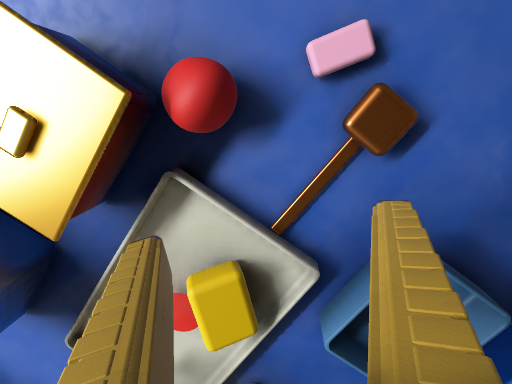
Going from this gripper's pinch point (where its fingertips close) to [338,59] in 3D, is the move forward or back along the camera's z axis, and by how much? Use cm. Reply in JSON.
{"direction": "forward", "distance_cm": 5.3}

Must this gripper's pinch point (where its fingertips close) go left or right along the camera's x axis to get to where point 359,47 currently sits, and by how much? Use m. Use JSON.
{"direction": "right", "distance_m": 0.073}

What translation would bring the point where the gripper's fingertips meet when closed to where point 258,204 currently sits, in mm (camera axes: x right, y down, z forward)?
(-4, -16, 112)

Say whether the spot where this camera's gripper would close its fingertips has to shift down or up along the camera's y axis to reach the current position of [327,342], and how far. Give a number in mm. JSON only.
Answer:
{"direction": "down", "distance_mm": 114}

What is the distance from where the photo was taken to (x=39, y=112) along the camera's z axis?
0.645 ft

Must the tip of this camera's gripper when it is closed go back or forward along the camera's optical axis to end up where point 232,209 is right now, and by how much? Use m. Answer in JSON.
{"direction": "forward", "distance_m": 0.098}

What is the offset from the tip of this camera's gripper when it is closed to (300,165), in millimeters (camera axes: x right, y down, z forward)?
(35, -54, 97)

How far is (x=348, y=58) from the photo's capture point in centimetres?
21.8

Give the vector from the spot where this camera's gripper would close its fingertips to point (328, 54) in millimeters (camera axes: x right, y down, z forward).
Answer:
(50, -137, 52)

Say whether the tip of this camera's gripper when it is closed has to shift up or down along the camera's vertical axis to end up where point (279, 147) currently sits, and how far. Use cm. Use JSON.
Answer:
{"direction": "up", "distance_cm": 7.0}

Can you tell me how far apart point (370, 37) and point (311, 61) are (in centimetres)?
4.6

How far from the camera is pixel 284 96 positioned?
0.247 meters

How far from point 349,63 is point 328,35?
0.027m

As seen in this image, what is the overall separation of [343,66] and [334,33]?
2.5 centimetres

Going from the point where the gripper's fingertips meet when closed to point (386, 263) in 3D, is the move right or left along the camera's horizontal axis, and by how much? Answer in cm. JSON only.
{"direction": "right", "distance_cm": 3.8}

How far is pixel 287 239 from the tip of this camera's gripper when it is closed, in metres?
0.124

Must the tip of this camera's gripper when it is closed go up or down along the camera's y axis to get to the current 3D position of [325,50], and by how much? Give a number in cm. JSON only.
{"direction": "up", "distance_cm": 13.9}

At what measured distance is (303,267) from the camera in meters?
0.288

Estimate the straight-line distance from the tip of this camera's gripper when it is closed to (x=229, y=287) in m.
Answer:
0.114

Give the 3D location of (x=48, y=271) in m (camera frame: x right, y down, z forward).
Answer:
(-0.243, 0.093, 0.325)
